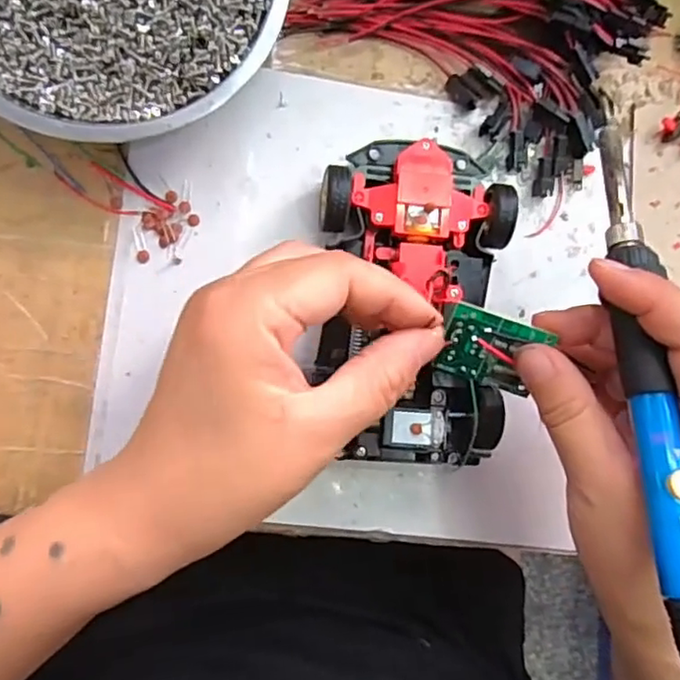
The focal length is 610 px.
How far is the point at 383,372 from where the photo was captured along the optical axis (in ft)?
0.666

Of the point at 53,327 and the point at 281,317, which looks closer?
the point at 281,317

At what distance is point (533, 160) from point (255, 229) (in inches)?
5.51

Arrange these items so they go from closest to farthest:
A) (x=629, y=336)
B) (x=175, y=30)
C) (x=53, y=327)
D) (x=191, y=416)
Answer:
1. (x=191, y=416)
2. (x=629, y=336)
3. (x=175, y=30)
4. (x=53, y=327)

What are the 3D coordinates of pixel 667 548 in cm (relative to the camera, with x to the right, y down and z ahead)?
(10.1, 6.5, 19.0)

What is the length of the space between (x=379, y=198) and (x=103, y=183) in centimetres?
12.6

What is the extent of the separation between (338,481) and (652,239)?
0.199 meters

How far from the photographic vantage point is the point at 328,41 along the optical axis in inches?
11.50

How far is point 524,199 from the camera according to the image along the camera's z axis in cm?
30.4

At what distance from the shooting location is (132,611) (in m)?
0.285

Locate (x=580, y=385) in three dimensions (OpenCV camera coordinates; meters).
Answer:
(0.085, 0.016, 0.218)

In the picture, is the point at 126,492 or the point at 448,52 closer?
the point at 126,492

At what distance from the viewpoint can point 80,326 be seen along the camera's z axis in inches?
10.93

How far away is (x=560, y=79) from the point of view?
295 millimetres

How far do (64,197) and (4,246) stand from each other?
0.111ft

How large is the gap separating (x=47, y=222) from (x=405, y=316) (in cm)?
17.5

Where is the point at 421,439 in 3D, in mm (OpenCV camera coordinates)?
(35, 43, 262)

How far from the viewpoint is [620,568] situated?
209 millimetres

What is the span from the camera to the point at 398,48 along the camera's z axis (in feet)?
0.979

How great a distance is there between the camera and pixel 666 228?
31.0cm

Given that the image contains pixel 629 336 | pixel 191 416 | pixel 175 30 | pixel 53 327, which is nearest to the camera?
pixel 191 416

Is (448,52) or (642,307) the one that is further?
(448,52)

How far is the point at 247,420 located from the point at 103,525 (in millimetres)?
56
